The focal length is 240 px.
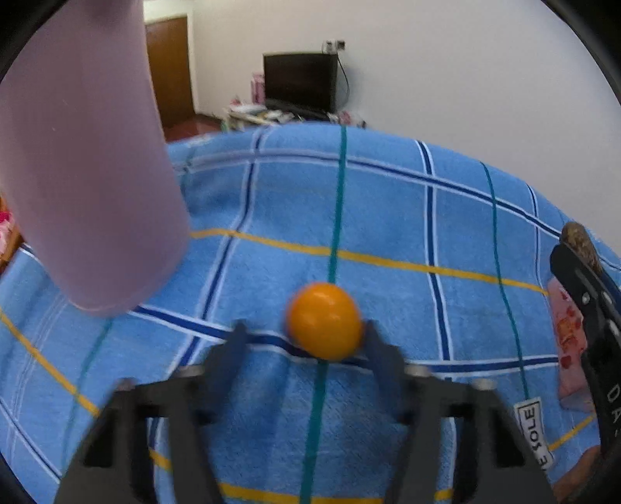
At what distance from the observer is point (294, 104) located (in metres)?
1.484

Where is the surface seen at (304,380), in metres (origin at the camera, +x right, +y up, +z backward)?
(0.000, -0.059, -0.112)

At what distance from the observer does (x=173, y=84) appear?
2543 mm

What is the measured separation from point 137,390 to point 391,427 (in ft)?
0.375

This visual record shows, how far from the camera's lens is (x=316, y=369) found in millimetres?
116

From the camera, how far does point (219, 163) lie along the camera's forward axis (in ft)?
0.655

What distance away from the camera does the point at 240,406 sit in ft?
0.316

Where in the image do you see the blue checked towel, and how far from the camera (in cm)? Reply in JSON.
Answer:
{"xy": [387, 217], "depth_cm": 17.6}

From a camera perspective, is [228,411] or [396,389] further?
[228,411]

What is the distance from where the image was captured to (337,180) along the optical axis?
181 mm

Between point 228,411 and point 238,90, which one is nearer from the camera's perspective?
point 228,411

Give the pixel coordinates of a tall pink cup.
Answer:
(82, 163)

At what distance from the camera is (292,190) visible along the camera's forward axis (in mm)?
184

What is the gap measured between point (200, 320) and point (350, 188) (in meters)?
0.144

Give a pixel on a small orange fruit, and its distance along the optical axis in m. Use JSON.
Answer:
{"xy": [325, 326], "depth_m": 0.108}

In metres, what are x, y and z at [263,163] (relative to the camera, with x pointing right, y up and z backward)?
(-0.035, 0.087, -0.190)

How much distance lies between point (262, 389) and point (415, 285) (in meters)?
0.122

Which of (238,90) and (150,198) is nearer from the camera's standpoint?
(150,198)

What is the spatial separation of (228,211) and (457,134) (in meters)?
1.290

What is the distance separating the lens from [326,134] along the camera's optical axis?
0.192 meters
